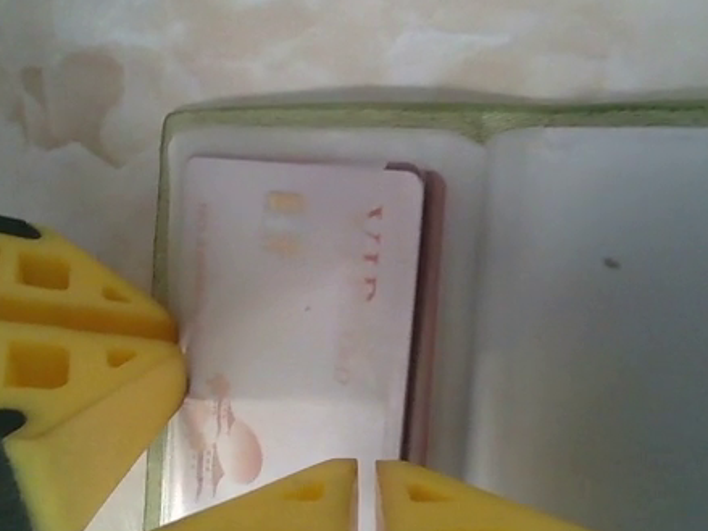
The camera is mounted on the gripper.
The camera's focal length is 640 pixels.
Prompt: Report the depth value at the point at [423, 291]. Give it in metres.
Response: Around 0.113 m

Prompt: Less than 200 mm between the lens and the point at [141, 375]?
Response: Yes

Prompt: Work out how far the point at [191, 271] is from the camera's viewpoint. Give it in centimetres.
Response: Around 13.5 cm

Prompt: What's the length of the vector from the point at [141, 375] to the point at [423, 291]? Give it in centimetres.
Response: Around 5.3 cm

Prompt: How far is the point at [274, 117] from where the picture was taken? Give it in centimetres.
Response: Around 12.8 cm

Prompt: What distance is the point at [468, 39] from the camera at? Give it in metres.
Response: Around 0.108 m

